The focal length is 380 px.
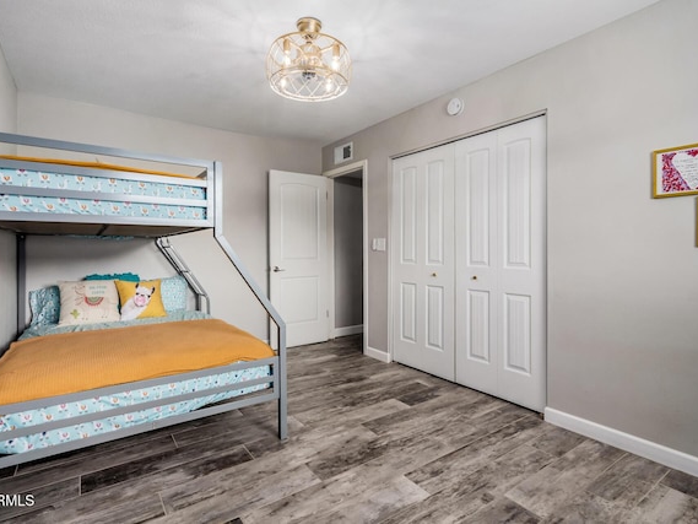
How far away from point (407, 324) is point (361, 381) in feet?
2.45

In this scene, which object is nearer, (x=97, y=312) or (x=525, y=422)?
(x=525, y=422)

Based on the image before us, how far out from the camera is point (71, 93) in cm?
313

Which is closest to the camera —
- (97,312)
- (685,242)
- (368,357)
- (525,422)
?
(685,242)

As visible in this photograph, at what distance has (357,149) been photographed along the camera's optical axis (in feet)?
13.8

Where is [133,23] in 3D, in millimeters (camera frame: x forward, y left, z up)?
(2202, 1258, 1386)

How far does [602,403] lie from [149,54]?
361 centimetres

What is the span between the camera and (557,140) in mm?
2493

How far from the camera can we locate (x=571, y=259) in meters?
2.44

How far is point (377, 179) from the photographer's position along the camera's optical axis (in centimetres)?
395

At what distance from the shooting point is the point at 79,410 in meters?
1.66

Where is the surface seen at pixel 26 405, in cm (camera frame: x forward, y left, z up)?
(153, 132, -59)

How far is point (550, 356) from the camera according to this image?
8.43ft

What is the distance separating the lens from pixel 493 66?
2759 mm

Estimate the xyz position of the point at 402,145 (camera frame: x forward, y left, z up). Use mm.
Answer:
(3625, -506, 1098)

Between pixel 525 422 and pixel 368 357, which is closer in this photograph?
pixel 525 422

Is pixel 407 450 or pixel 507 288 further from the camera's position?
pixel 507 288

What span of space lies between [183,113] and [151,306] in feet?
5.99

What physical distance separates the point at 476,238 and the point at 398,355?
1440 millimetres

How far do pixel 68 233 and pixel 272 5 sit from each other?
8.15 feet

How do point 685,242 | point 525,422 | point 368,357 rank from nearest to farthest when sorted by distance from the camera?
point 685,242, point 525,422, point 368,357

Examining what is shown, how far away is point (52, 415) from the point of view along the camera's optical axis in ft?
5.25

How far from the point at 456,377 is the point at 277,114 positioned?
2899 millimetres
